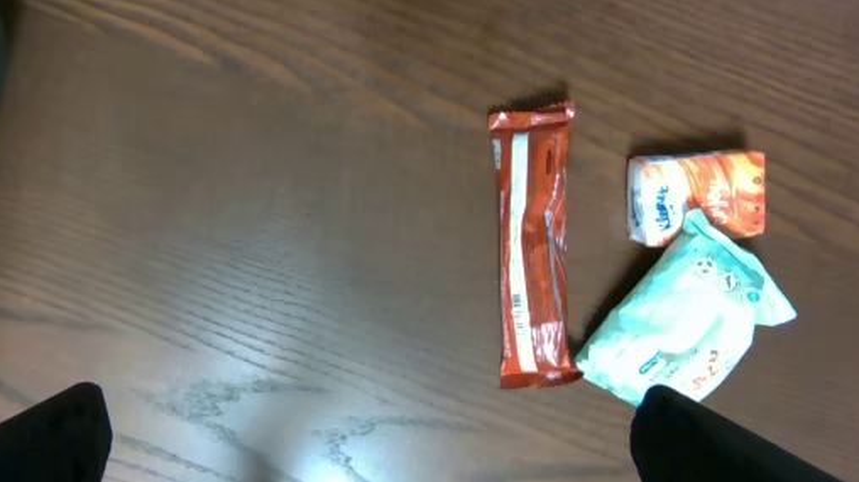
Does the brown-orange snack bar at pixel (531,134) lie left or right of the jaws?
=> right
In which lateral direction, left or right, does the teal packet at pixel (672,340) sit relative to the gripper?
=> right
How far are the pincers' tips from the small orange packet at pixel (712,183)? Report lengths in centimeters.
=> 32
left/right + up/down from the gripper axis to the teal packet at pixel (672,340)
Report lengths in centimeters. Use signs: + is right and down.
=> (18, 14)
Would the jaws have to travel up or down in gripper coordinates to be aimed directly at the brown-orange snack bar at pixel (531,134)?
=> down
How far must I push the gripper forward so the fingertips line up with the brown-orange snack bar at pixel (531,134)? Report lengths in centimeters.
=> 26
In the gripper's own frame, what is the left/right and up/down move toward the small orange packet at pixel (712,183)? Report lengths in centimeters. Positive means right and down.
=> (21, 5)
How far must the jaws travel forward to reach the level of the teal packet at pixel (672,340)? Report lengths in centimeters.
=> 19
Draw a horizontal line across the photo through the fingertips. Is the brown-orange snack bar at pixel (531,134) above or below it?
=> above
